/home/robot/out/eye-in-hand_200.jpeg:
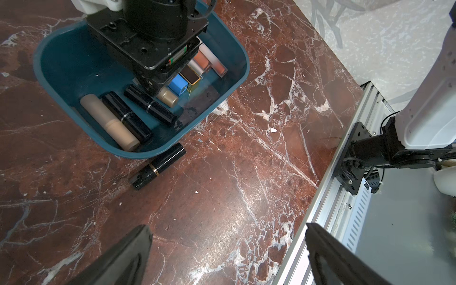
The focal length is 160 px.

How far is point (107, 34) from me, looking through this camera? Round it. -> 14 centimetres.
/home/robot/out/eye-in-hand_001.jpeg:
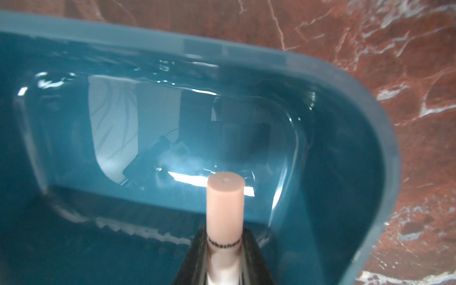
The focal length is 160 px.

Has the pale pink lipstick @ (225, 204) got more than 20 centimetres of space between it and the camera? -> nope
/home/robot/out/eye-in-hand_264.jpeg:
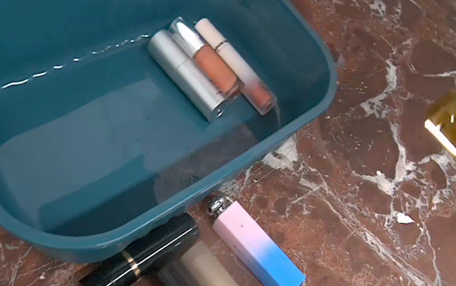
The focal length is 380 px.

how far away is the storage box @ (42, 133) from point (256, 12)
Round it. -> Around 19 centimetres, point to point.
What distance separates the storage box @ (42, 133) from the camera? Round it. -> Somewhere near 27 centimetres.
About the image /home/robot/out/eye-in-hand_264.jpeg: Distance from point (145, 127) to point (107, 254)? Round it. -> About 11 centimetres.
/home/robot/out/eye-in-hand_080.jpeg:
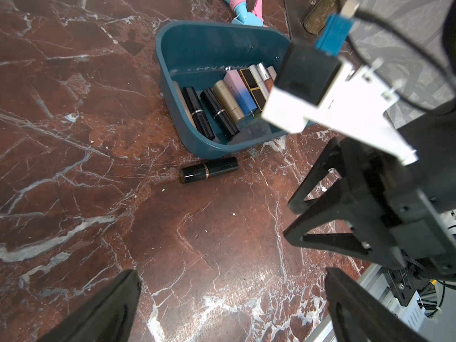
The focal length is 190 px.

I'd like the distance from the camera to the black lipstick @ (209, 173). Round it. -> Roughly 25 centimetres.
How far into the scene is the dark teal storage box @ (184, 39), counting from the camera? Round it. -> The dark teal storage box @ (184, 39) sits about 25 centimetres away.
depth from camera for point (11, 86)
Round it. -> Maybe 20 centimetres.
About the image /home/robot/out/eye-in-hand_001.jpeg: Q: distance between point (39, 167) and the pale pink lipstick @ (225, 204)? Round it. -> Estimated: 18 centimetres.
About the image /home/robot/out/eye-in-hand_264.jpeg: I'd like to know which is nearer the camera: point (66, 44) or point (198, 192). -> Looks like point (198, 192).
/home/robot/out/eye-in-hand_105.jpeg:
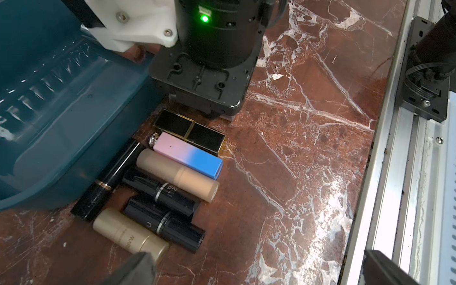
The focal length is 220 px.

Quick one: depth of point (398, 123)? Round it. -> Close to 27 centimetres.
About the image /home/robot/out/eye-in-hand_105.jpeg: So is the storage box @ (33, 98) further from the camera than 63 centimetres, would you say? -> nope
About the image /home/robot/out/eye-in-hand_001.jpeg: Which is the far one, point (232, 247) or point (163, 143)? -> Point (163, 143) is further.
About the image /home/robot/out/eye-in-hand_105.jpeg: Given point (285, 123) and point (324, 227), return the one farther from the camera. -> Point (285, 123) is the more distant one.
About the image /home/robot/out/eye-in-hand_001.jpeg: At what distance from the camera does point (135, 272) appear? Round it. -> About 13 centimetres from the camera.
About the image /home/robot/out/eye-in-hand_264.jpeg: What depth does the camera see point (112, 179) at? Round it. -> 26 centimetres from the camera.
